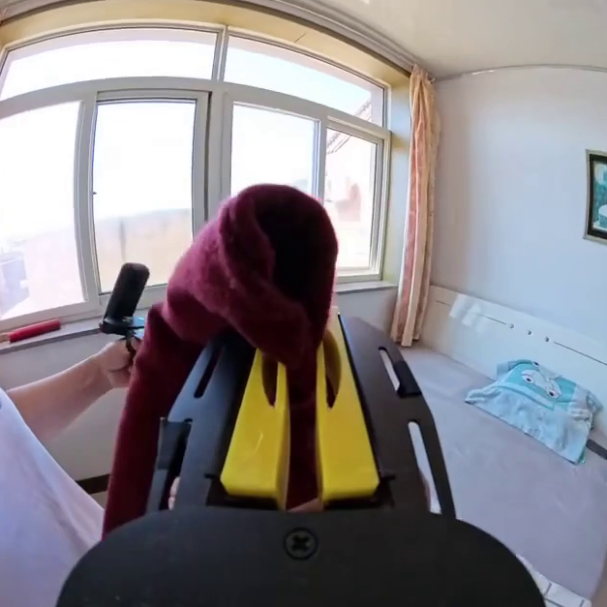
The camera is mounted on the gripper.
**Which has the lower depth value, the spot at pixel <464, 344> or the spot at pixel <205, 164>?**
spot at pixel <205, 164>

**Which has the lower depth value, the spot at pixel <516, 381> or the spot at pixel <321, 166>?**
spot at pixel <516, 381>

**How far apart, point to point, are the spot at pixel <464, 344> and the spot at pixel <172, 165> (feet)?**
7.5

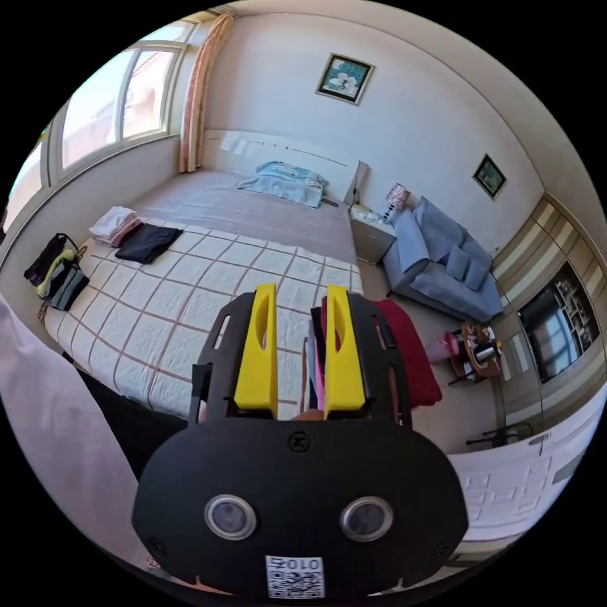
**Which has the lower depth value, the spot at pixel <436, 241> or the spot at pixel <258, 237>?**
spot at pixel <258, 237>

**Which has the lower depth value, the spot at pixel <332, 205> or the spot at pixel <446, 354>?**
spot at pixel <446, 354>

**How far apart, point to point, are the spot at pixel <294, 239> and the spot at pixel <258, 237> (feet)?**
0.8

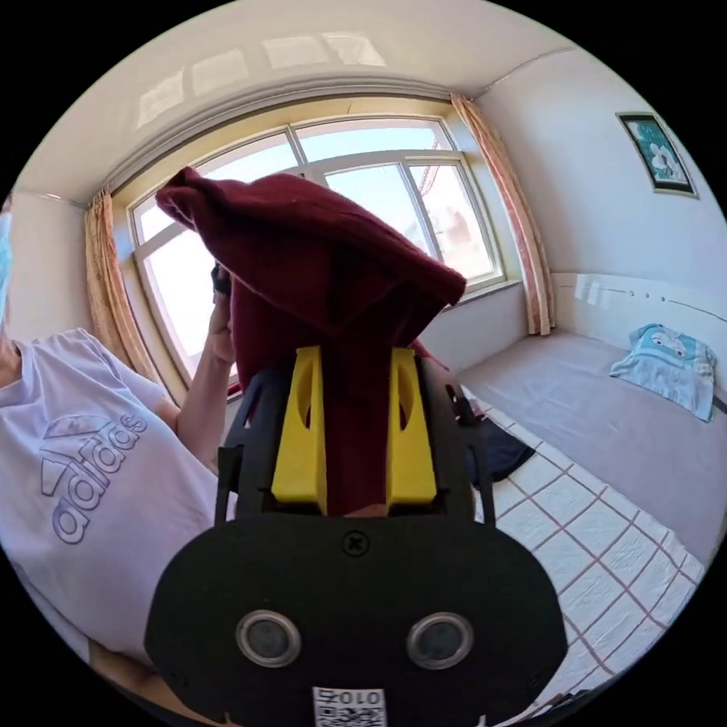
**Which has the lower depth value, the spot at pixel <541, 375> or the spot at pixel <452, 189>?**
spot at pixel <541, 375>

**Which has the lower depth value, the spot at pixel <515, 426> or the spot at pixel <502, 477>?**
spot at pixel <502, 477>

**How far apart, point to point, are the spot at pixel <452, 210> and the spot at pixel <452, 189> (feet)?**
0.7

